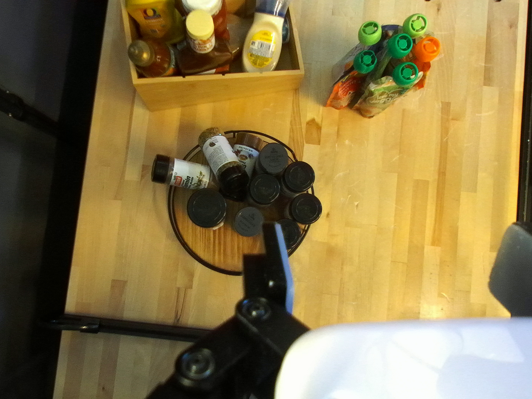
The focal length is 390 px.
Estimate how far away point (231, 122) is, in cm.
69.3
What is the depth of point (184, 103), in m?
0.681
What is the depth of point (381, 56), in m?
0.556
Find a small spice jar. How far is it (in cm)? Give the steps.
Location: (204, 205)
Endpoints: (203, 227), (210, 188)
Size in the image = √((210 − 203)² + (227 − 188)²) = 40 px
True size ≈ 5.4 cm
Distance = focal length × true size ÷ size in the image = 390 × 5.4 ÷ 40 = 52.6 cm
